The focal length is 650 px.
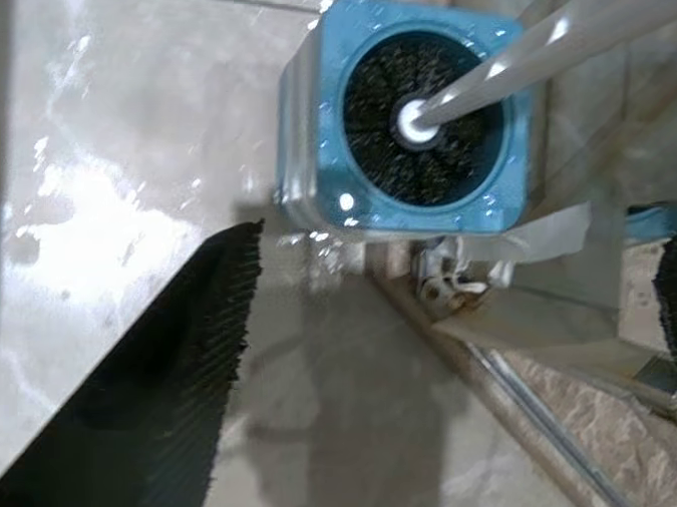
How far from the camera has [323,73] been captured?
283 millimetres

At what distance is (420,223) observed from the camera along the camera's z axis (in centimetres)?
29.4

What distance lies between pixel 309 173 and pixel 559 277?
0.411 feet

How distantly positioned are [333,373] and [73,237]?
196mm

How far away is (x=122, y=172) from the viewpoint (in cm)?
43.2

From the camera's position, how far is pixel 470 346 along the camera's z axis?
43.7cm

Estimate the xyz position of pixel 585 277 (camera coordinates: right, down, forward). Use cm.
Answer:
(10.7, 1.0, 27.2)

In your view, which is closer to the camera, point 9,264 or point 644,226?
point 644,226

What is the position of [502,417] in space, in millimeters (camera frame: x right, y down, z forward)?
(124, 125, 475)

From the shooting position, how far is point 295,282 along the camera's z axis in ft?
1.508

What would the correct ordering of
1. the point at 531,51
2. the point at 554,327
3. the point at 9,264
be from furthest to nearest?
the point at 9,264, the point at 554,327, the point at 531,51

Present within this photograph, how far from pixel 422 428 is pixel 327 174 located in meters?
0.272

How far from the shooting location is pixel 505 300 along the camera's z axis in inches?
13.78

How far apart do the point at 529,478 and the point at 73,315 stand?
0.367 meters

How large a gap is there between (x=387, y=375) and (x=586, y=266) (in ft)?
0.778

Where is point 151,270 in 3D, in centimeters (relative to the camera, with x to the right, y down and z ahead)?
(-12.3, 1.1, 43.8)

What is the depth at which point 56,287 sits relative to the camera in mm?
426

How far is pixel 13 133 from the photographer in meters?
0.416

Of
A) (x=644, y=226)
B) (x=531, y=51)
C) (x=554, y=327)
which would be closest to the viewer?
(x=531, y=51)

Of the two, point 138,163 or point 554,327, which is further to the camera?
point 138,163

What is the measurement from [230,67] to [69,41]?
0.097 meters

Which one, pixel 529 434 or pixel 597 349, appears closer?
pixel 597 349

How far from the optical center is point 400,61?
0.985ft
